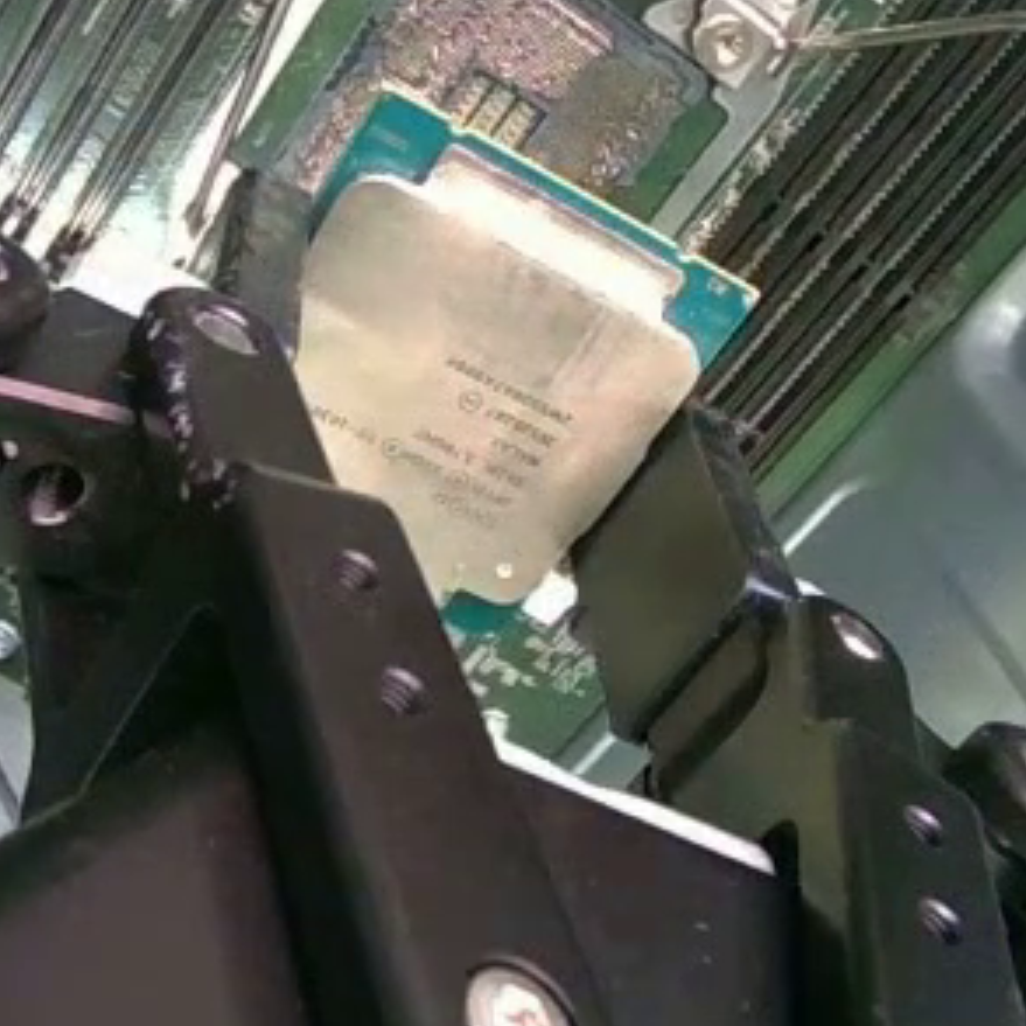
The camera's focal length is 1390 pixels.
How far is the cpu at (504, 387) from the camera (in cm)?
14.7
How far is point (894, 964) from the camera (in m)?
0.079
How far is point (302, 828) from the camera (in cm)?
7.0
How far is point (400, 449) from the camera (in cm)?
14.4
